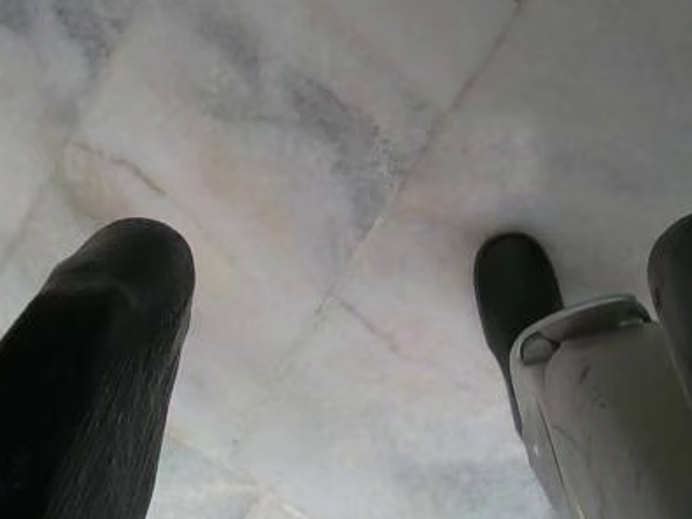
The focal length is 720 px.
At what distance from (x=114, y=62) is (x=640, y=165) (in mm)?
446

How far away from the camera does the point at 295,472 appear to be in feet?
2.084

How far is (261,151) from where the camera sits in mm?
601

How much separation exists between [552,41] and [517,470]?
0.359 m

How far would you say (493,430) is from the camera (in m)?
0.610

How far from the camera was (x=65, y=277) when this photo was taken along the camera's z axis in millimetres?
82

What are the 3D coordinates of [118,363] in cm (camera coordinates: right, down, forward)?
(-2.3, 1.0, 7.3)

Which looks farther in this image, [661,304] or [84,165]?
[84,165]

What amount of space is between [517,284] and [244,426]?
26.6 cm

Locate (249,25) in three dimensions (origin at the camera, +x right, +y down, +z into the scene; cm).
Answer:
(-8.0, -19.4, 58.6)

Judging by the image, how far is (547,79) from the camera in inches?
22.19

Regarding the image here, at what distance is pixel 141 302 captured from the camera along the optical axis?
8.1 cm

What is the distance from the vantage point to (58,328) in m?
0.073

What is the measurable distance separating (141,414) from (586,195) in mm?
544

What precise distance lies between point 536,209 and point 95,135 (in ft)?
1.245

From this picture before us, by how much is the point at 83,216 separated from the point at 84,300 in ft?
1.931

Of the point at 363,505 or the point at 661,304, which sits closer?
the point at 661,304

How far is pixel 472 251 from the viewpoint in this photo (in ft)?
1.939

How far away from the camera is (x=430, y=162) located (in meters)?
0.584

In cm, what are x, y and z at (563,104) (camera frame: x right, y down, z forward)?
(17.6, -12.5, 56.5)
